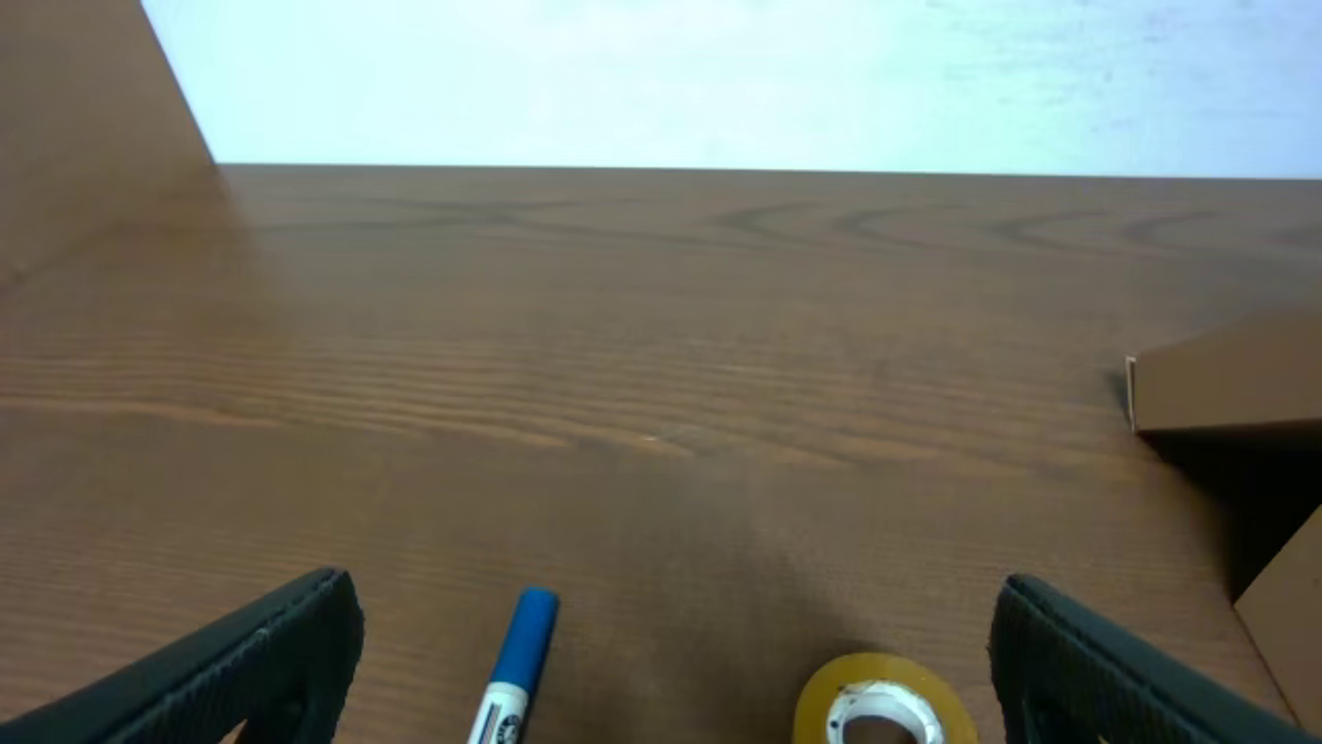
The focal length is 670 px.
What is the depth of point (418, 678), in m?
0.24
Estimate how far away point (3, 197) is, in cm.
48.2
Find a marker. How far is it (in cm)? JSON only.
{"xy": [517, 672], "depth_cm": 23.2}
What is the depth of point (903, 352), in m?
0.38
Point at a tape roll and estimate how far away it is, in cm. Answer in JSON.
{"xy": [878, 685], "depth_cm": 21.8}
